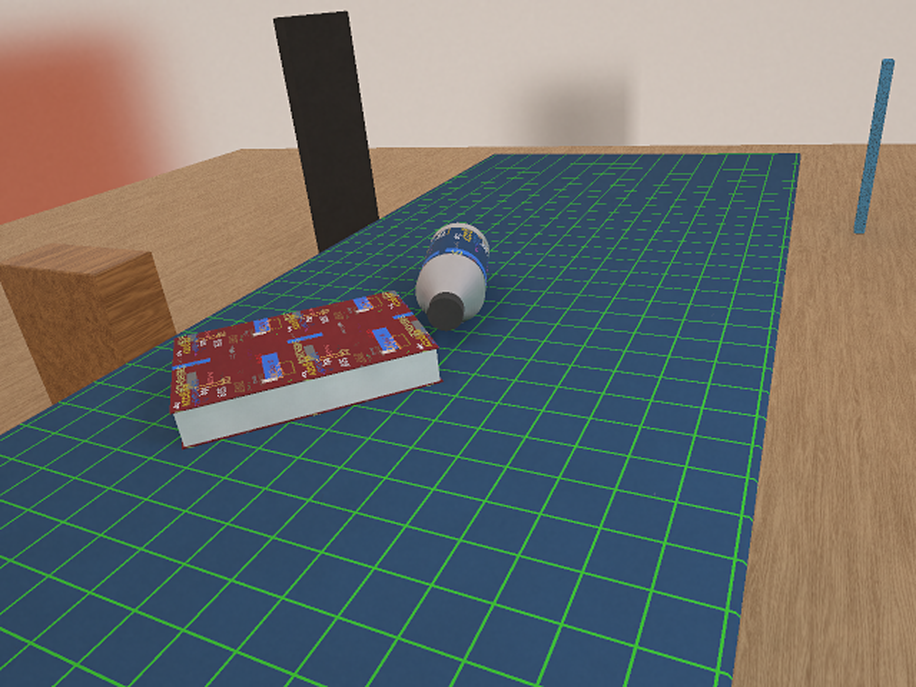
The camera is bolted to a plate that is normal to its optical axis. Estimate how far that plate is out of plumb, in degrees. Roughly 26 deg.
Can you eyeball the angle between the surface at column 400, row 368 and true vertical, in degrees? Roughly 0 deg.
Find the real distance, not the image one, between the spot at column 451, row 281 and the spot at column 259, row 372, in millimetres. Roughly 177 millimeters.
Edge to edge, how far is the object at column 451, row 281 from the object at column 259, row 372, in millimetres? Roughly 9 millimeters.
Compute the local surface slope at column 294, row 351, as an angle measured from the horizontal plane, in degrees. Roughly 0 deg.
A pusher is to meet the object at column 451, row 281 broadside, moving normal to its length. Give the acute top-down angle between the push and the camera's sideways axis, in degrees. Roughly 7 deg.
